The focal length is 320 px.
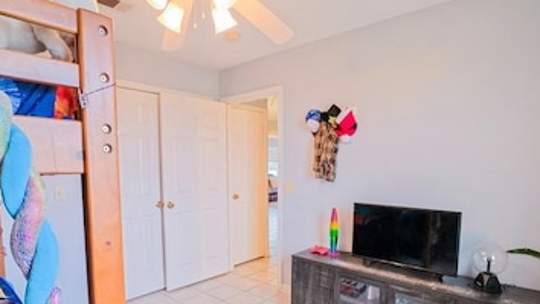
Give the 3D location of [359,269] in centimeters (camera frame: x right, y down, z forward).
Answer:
(68, 91, 236)

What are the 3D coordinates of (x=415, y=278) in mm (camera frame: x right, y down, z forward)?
(1017, 902, 2167)

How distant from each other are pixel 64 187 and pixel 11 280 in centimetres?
80

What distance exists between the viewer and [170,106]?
3404 mm

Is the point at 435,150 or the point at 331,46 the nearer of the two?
the point at 435,150

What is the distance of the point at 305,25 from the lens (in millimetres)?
2840

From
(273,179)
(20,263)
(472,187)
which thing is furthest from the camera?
(273,179)

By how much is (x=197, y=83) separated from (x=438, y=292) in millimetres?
3146

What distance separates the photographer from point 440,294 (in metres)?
1.99

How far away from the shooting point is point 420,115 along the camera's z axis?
8.42ft

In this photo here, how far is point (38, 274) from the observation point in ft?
1.96

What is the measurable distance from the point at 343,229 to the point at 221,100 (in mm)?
2128

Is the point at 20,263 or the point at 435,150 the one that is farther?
the point at 435,150

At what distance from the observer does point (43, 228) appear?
63 centimetres

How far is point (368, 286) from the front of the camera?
7.61 ft

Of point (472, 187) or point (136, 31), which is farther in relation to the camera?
point (136, 31)

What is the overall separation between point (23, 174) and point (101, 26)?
420 millimetres

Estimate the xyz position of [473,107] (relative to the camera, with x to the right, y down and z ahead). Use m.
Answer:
(1.42, -0.28, 2.34)

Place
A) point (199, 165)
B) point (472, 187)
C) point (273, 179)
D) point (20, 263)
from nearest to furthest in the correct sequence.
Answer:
point (20, 263) < point (472, 187) < point (199, 165) < point (273, 179)

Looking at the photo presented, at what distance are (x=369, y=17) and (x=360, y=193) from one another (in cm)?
141

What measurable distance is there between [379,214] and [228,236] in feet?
6.76

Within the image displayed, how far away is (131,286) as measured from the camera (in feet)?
9.89

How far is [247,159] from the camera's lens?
430 centimetres
